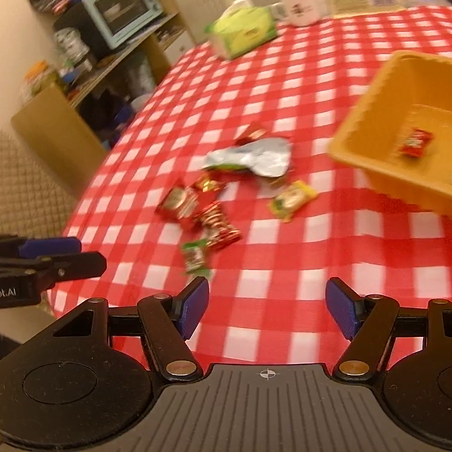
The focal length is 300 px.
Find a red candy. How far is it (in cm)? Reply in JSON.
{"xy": [415, 142], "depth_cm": 27.0}
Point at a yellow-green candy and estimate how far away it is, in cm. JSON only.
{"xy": [292, 199], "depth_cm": 28.5}
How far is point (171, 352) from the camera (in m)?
0.062
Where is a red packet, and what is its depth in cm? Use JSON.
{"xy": [178, 202], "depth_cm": 31.1}
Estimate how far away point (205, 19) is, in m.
1.288
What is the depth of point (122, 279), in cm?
30.8
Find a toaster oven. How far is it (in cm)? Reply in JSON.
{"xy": [122, 14], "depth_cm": 100.9}
